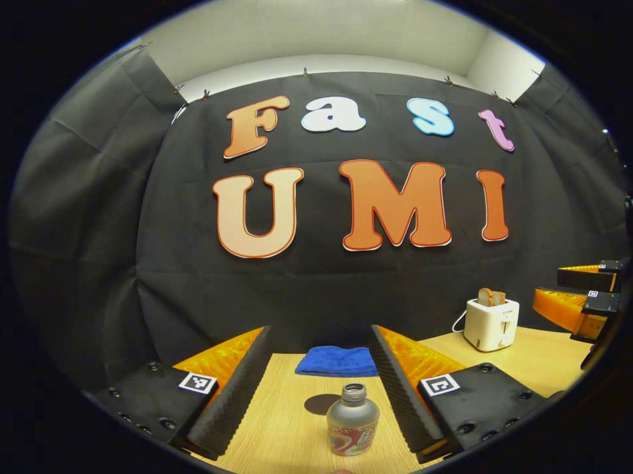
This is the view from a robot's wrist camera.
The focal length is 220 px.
**ok so point (479, 273) and point (392, 90), which one is further away from the camera in this shot**
point (392, 90)

**What's the depth to point (349, 295)? (Unit: cm) Digits only.**
55.4

**Between point (349, 295) and point (392, 90), what's the distance? (Unit: cm) Digits only.**
89.0

